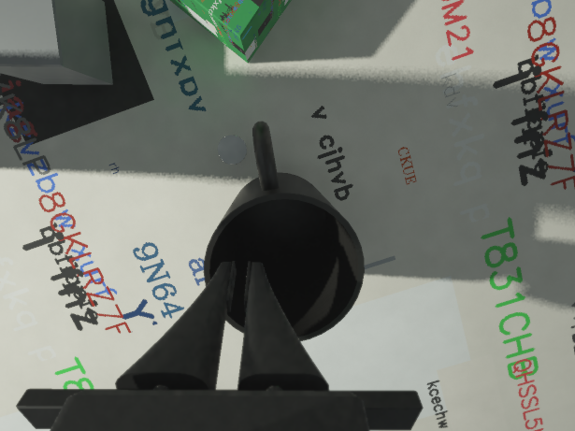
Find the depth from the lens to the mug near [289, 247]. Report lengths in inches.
Around 9.9 inches.

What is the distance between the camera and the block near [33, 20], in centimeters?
Around 15.7 centimeters.

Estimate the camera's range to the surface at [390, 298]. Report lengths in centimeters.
Around 27.1 centimeters.

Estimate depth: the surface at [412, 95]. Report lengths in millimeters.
Around 232 millimeters.

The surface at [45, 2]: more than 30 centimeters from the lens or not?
No.

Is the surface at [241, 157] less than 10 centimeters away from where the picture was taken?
No.

